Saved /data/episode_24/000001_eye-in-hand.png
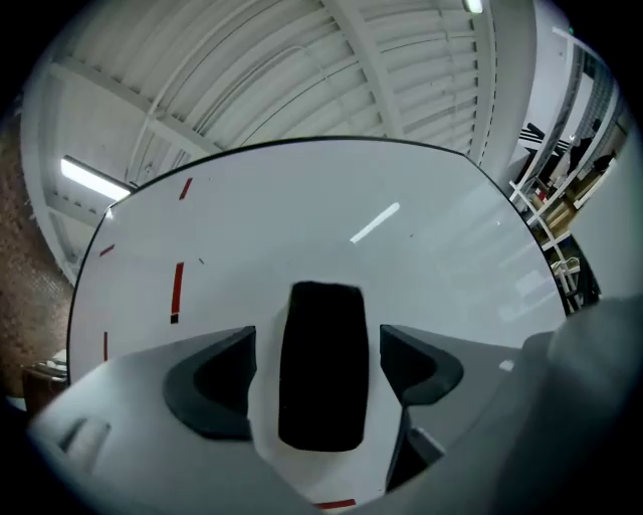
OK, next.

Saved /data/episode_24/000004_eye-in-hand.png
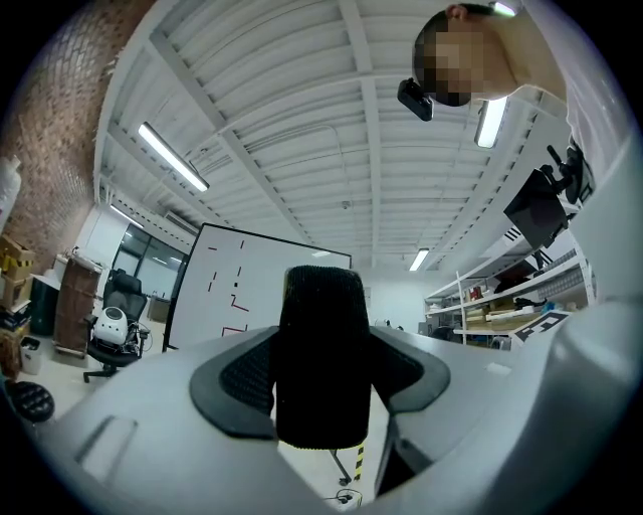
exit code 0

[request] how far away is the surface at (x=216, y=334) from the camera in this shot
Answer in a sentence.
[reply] The surface at (x=216, y=334) is at a depth of 77.2 centimetres.
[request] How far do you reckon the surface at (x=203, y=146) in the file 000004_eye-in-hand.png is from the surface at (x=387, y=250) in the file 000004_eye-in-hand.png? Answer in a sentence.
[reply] The straight-line distance between the surface at (x=203, y=146) in the file 000004_eye-in-hand.png and the surface at (x=387, y=250) in the file 000004_eye-in-hand.png is 413.6 centimetres.
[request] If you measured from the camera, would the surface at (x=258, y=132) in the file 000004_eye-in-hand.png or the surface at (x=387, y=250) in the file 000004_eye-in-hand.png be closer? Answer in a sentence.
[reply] Of the surface at (x=258, y=132) in the file 000004_eye-in-hand.png and the surface at (x=387, y=250) in the file 000004_eye-in-hand.png, the camera is closer to the surface at (x=258, y=132) in the file 000004_eye-in-hand.png.
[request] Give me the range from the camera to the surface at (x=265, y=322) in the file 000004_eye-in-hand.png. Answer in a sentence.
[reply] Looking through the camera, the surface at (x=265, y=322) in the file 000004_eye-in-hand.png is about 89.1 centimetres away.
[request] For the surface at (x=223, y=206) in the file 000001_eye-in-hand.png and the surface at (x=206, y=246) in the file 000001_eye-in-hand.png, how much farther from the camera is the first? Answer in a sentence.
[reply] Along the depth axis, the surface at (x=223, y=206) in the file 000001_eye-in-hand.png lies beyond the surface at (x=206, y=246) in the file 000001_eye-in-hand.png by 3.1 centimetres.
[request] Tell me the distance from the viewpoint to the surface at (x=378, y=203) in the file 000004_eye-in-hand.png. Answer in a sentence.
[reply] From the lens, the surface at (x=378, y=203) in the file 000004_eye-in-hand.png is about 201.8 centimetres away.
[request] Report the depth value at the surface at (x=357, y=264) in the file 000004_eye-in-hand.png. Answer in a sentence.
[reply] From the lens, the surface at (x=357, y=264) in the file 000004_eye-in-hand.png is about 447.9 centimetres away.
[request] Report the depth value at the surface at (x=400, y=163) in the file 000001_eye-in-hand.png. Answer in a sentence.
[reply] In camera coordinates, the surface at (x=400, y=163) in the file 000001_eye-in-hand.png has a depth of 26.4 centimetres.
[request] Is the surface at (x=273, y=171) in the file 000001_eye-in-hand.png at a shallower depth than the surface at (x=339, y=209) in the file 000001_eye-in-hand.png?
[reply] no
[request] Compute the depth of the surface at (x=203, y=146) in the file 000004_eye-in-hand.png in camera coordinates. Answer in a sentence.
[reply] The distance from the camera to the surface at (x=203, y=146) in the file 000004_eye-in-hand.png is 148.0 centimetres.
